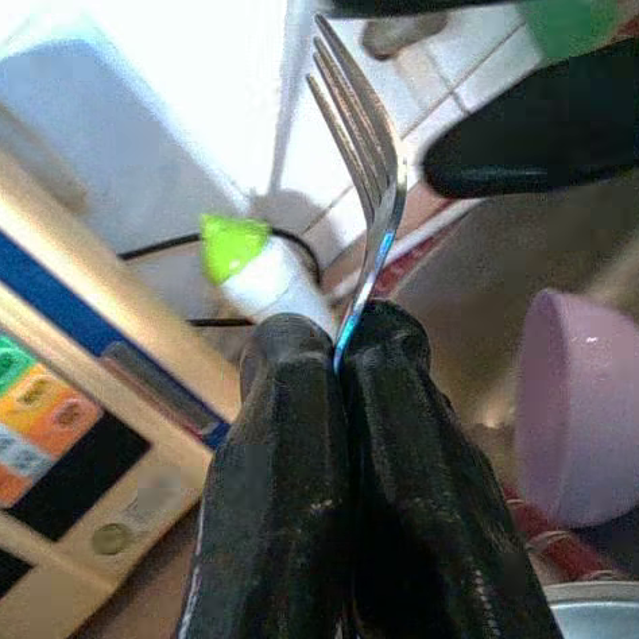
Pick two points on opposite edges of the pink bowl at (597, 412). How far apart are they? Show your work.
True span ≈ 11.8 cm
Edges: (591, 526), (603, 308)
Span in pixels = √((603 − 591)² + (526 − 308)²) = 218 px
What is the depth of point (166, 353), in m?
0.267
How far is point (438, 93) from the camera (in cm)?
45.0
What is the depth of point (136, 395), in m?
0.263
